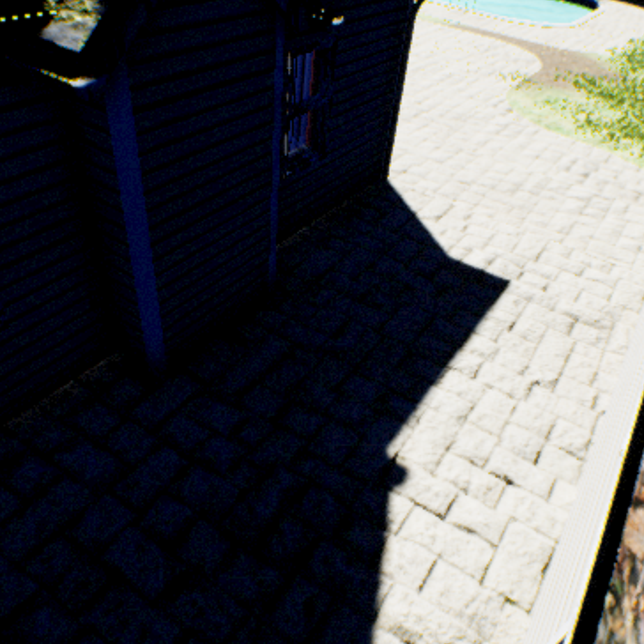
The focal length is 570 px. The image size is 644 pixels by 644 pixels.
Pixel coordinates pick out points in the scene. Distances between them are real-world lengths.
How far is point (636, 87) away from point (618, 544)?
19297 mm

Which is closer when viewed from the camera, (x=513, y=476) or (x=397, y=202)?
(x=513, y=476)

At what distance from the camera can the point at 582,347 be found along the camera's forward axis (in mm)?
7033

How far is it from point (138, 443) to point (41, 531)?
1084mm

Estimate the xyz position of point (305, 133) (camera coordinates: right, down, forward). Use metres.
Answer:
(-0.22, -2.68, 8.31)

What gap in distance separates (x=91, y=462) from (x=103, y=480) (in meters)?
0.24

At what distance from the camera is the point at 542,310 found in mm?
7585

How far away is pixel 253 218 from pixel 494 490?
3815mm

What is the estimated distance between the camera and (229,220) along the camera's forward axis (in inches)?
237

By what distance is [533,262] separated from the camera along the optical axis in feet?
28.0

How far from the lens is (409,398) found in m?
6.08

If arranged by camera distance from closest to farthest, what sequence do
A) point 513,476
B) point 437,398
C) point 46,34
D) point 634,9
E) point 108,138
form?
point 46,34 → point 108,138 → point 513,476 → point 437,398 → point 634,9

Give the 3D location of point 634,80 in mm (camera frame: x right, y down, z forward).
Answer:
(9567, -7340, 17340)

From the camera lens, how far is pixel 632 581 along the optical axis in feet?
3.86

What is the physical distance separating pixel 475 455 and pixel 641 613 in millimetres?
4556

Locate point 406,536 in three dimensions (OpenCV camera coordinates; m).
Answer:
(0.73, 1.87, 4.78)

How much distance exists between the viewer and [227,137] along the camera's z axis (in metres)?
5.48

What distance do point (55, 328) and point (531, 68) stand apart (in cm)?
1677

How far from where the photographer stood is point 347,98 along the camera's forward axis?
824 cm

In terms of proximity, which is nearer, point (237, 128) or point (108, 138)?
point (108, 138)

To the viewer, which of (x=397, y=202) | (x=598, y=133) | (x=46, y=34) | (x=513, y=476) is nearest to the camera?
(x=46, y=34)

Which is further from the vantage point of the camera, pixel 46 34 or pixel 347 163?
pixel 347 163

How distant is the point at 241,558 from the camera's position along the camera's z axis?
14.8 ft
